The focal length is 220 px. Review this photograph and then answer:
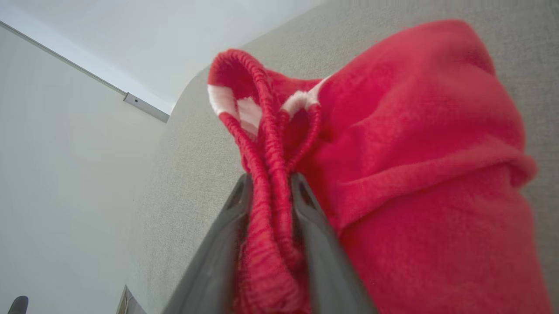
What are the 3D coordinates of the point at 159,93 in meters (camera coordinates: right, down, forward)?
(-0.459, -0.241, 0.823)

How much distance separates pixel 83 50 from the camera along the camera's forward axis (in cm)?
70.3

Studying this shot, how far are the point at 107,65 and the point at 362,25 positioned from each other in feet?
2.941

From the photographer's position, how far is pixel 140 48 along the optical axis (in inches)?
24.75

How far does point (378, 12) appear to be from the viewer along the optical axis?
0.235 metres

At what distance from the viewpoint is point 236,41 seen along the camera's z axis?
0.510 metres

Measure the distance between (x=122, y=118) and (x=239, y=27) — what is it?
0.747 metres

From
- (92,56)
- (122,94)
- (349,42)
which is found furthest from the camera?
(122,94)

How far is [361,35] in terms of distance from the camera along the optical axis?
224 millimetres

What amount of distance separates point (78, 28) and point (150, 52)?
0.794 ft

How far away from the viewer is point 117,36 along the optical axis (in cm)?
60.9

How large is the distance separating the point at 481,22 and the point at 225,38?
48.7 centimetres

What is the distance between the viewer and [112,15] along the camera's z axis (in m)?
0.544

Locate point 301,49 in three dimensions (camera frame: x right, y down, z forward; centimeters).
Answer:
(2.9, -13.8, 27.8)

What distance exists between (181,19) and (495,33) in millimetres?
574

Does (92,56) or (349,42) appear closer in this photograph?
(349,42)

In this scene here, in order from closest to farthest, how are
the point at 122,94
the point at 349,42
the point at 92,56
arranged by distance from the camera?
the point at 349,42
the point at 92,56
the point at 122,94

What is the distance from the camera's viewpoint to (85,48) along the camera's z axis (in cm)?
69.8

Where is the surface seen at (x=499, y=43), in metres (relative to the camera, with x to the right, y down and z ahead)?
(0.155, -0.079, 0.141)

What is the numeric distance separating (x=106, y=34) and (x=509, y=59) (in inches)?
34.22

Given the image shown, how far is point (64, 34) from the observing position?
0.660 metres

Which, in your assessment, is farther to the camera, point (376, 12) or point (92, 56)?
point (92, 56)
